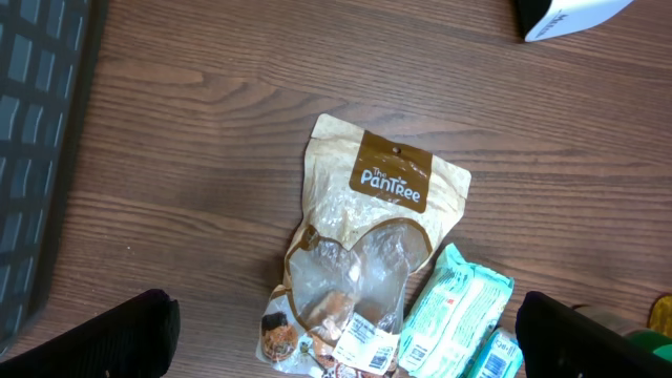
To get the white barcode scanner out of the picture by the shortest sideways route, do I slide it right or left?
(A) right (B) left
Answer: A
Does the teal packet at column 458, row 308 come after or before the image centre in a right-to-left scan?
(A) after (B) before
Answer: B
Sweeping upward from the bottom border of the picture, would the white barcode scanner be reached after the teal packet at column 458, row 308?
(A) no (B) yes
Answer: B
